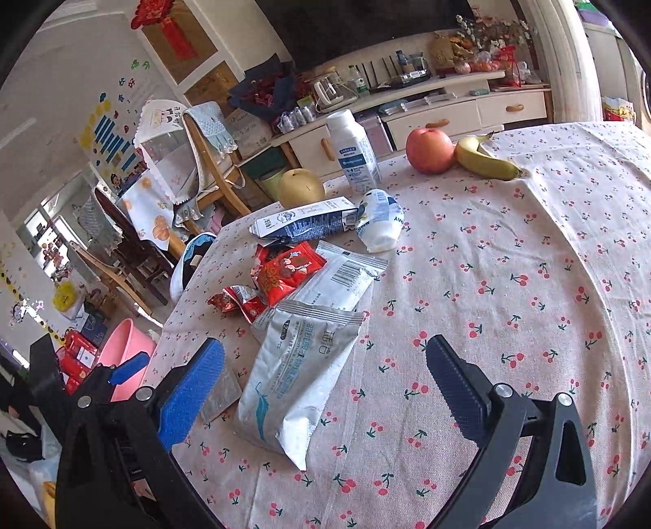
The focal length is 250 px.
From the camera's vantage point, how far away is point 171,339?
35.7 centimetres

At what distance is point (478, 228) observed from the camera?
234mm

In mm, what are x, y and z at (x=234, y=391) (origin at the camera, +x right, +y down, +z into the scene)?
(-98, 129, 229)

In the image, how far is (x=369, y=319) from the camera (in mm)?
225

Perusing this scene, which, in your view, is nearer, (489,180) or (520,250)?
(520,250)

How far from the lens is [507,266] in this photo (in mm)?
187

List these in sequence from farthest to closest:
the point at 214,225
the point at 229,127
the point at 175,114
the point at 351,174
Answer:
the point at 214,225
the point at 229,127
the point at 175,114
the point at 351,174

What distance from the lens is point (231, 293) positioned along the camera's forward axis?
29.5cm

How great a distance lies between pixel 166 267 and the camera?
1347mm

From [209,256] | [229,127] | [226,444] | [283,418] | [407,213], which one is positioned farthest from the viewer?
[229,127]

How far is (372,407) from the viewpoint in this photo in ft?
0.546

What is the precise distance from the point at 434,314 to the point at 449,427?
0.317ft

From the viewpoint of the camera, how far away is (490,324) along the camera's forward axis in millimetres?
165

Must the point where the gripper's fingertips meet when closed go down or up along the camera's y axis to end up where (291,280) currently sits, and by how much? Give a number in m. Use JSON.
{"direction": "up", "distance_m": 0.025}

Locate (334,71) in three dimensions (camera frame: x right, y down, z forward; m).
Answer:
(0.041, -1.167, 1.142)

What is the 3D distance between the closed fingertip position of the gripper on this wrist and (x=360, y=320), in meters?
0.065

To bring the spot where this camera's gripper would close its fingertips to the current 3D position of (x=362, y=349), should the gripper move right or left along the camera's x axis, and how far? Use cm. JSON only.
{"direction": "right", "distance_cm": 2.9}

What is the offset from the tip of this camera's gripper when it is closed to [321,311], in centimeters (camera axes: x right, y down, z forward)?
(-0.6, 0.0, 8.4)

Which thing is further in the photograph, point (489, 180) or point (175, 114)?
point (175, 114)

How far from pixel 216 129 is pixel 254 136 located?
27.9 centimetres

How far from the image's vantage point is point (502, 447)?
40 mm

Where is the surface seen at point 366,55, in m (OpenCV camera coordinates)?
(0.236, -1.295, 1.087)

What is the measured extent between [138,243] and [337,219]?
143.2 cm

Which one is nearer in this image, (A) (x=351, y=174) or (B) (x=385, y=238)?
(B) (x=385, y=238)

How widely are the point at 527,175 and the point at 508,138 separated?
156mm

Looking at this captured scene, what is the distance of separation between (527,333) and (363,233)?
200 millimetres

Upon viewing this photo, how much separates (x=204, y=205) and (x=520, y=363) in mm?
1575
